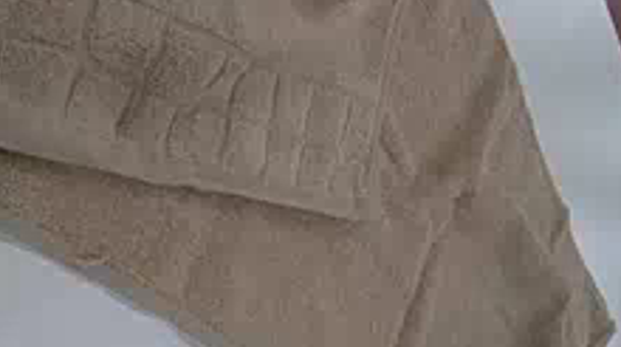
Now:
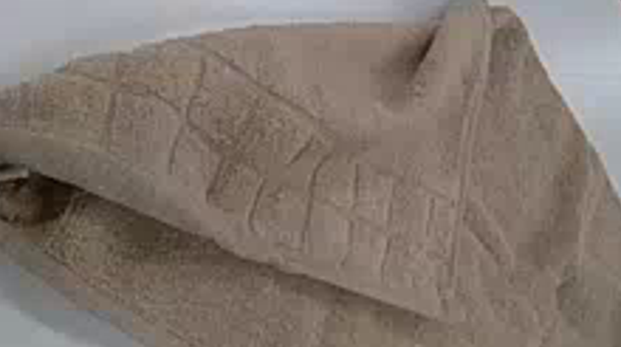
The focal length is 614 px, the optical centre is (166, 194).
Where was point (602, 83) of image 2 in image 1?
[538, 1]
